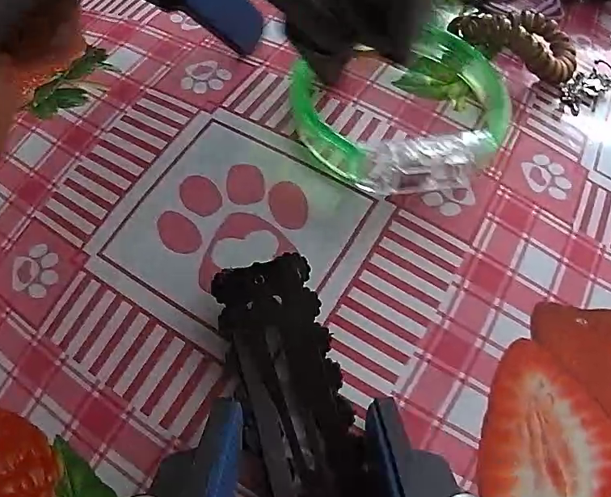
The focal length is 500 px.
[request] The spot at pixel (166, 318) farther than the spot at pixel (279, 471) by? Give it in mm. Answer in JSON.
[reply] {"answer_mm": 25}
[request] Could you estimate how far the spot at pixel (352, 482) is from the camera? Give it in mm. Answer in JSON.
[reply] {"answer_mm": 113}
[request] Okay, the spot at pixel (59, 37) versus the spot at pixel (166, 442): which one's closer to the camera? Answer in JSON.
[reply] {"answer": "spot at pixel (59, 37)"}
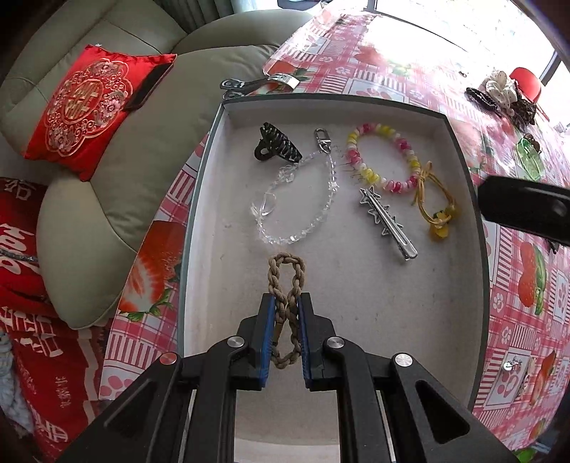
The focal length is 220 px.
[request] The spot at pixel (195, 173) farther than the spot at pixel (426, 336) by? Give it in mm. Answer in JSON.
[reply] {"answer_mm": 43}
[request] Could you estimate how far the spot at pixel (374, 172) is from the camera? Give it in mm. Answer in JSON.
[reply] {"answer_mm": 163}
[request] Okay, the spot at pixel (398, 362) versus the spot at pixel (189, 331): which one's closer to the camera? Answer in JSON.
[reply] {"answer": "spot at pixel (398, 362)"}
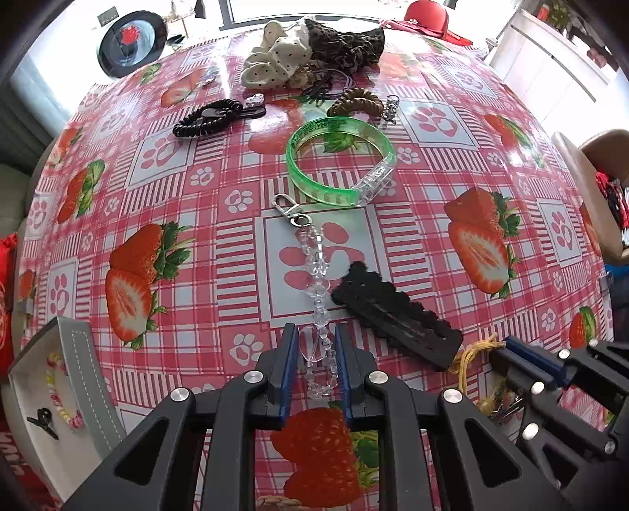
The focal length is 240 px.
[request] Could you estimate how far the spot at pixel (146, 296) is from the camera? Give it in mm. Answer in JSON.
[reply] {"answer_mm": 133}
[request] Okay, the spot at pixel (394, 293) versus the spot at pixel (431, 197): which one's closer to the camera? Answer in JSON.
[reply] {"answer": "spot at pixel (394, 293)"}
